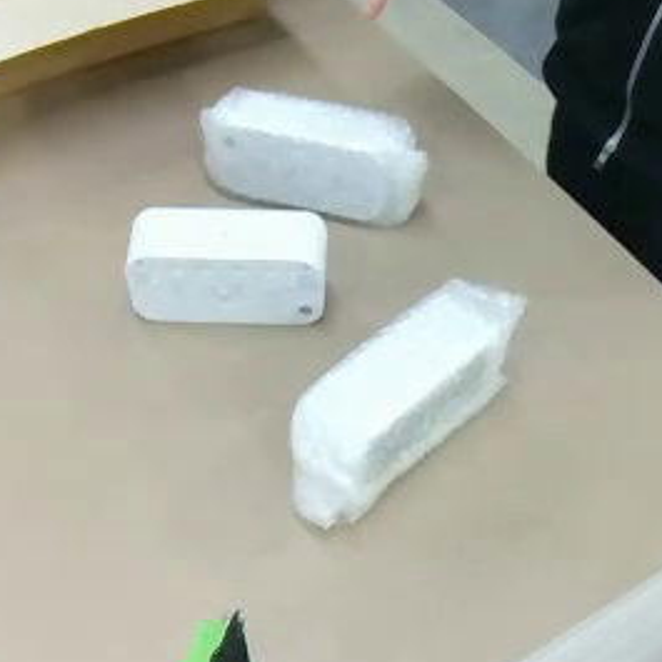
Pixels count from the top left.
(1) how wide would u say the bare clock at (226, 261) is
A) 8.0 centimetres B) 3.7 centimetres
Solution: A)
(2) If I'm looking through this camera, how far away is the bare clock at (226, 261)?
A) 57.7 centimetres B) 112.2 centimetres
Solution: A)
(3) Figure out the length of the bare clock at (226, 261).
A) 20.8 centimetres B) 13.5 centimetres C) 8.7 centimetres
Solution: B)
